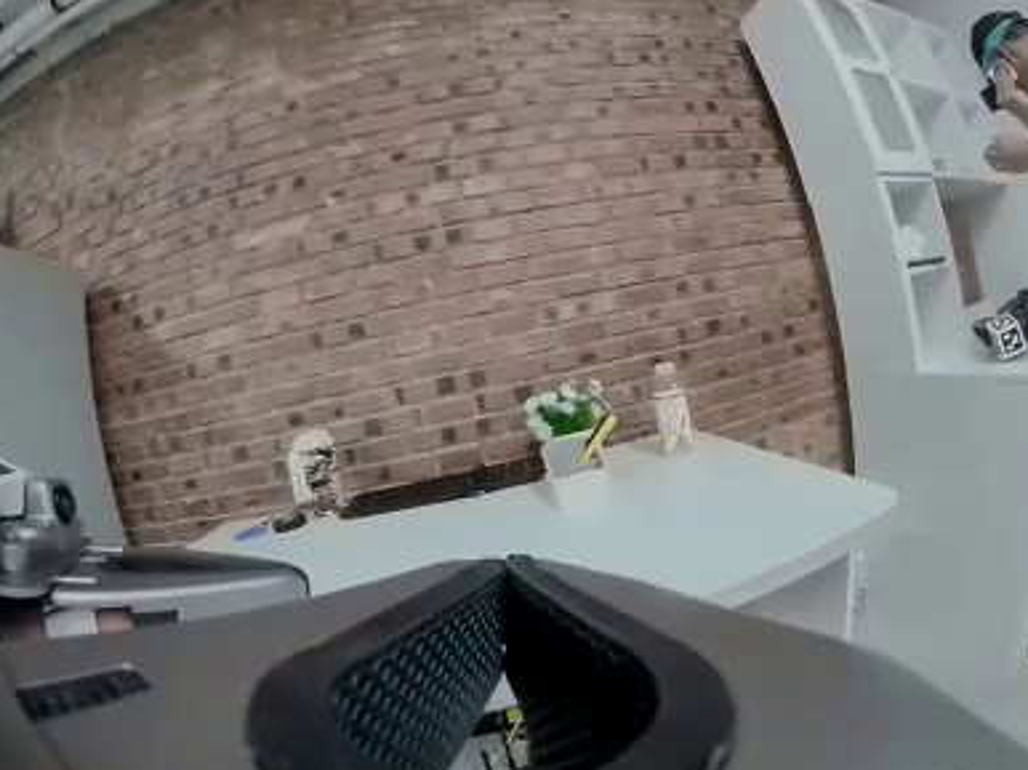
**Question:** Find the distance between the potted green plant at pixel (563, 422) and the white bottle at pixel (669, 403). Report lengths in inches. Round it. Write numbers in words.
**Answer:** nine inches

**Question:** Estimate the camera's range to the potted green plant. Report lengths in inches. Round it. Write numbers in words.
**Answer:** thirty-two inches

